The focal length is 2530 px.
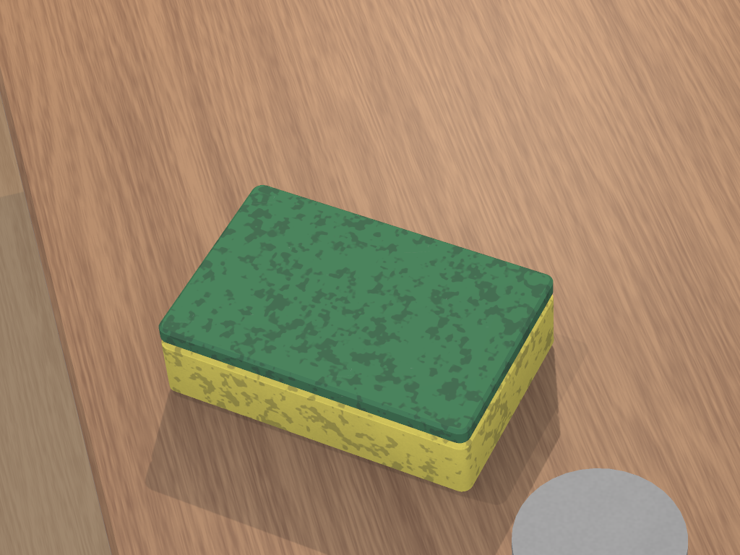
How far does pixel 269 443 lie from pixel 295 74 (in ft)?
0.512

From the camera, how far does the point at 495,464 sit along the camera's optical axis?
2.404 ft

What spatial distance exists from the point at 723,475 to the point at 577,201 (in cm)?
11.6

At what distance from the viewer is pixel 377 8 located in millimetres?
866

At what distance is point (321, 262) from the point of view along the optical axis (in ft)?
2.458

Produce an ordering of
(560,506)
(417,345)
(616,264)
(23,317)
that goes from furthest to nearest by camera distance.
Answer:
(23,317), (616,264), (417,345), (560,506)

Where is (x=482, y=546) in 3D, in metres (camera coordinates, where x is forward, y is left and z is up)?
(0.714, -0.032, -0.076)

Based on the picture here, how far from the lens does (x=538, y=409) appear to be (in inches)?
29.34

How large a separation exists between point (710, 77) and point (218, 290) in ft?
0.633

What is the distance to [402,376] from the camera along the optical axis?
718 millimetres

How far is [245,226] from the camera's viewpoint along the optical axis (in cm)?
76.1

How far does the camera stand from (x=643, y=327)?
0.764m

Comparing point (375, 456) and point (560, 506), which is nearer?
point (560, 506)

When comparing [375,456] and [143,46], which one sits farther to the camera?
[143,46]

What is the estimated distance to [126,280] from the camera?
0.789 meters

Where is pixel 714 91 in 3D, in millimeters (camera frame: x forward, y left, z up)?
(829, -113, 61)

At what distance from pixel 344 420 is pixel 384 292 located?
41 millimetres

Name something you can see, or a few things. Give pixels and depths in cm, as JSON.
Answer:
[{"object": "sponge", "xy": [360, 335], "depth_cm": 72.9}]
